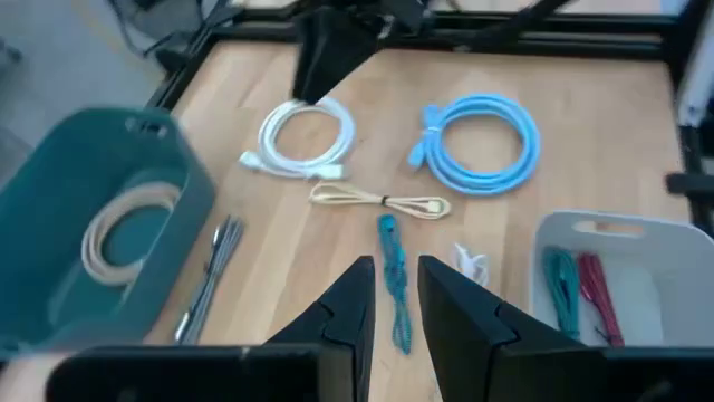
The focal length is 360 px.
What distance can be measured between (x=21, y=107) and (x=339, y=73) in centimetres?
272.2

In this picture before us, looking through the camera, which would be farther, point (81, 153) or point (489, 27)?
point (489, 27)

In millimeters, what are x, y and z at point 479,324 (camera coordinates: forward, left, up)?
(65, -22, -22)

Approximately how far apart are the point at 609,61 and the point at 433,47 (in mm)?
248

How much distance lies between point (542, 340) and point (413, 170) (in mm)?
413

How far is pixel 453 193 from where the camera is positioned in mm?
441

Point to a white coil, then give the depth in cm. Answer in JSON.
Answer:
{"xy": [301, 141], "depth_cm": 51.9}

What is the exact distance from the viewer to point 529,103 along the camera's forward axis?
48.8cm

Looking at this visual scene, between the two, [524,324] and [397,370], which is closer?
[524,324]

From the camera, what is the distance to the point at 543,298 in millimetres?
362

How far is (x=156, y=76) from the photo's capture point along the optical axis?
6.752ft

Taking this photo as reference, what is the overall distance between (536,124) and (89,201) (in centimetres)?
60.6

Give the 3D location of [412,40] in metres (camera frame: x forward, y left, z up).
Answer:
(0.568, -0.082, 0.259)

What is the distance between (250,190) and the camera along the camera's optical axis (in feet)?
1.614

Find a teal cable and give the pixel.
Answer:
(389,268)

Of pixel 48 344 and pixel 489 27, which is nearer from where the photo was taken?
pixel 48 344

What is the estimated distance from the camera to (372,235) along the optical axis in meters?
0.431

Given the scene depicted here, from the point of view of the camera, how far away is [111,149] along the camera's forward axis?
492mm

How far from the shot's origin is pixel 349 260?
41.9 centimetres
